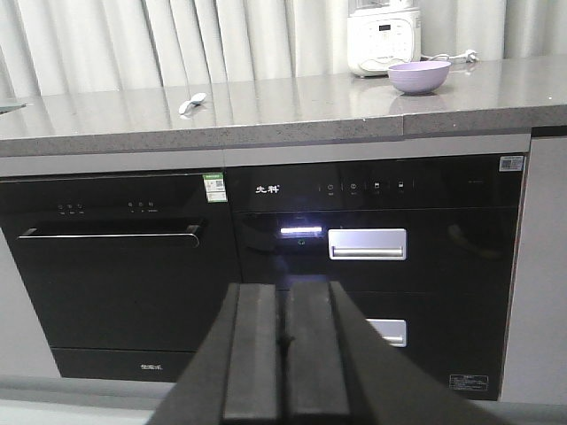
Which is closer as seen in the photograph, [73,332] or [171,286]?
[171,286]

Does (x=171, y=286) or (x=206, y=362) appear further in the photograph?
(x=171, y=286)

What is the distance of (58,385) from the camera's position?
1298 mm

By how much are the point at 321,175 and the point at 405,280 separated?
0.304 meters

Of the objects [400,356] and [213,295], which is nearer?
[400,356]

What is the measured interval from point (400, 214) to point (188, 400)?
879 mm

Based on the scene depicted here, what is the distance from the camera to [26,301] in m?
1.177

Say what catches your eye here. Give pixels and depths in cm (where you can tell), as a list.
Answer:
- green-and-white rectangular sticker (214, 188): 94.8 cm
- small coded sticker (512, 162): 83.1 cm
- long bar handle (115, 235): 100.1 cm
- glossy black glass-fronted drawer appliance (443, 265)
- white printed label (468, 383): 105.5 cm

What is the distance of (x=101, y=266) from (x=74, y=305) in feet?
0.540

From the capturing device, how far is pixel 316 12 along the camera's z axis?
1367 mm

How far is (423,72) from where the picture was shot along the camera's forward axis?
910 mm

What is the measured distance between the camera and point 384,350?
8.2 centimetres

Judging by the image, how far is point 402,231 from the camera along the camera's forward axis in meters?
0.925

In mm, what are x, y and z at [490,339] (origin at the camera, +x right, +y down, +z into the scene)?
(465, 317, 995)

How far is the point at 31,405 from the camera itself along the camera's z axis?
1297 millimetres

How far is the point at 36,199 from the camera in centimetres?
103.3

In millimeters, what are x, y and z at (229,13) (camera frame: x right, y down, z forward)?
(-172, -588, 1399)

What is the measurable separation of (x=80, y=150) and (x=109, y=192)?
0.110 m
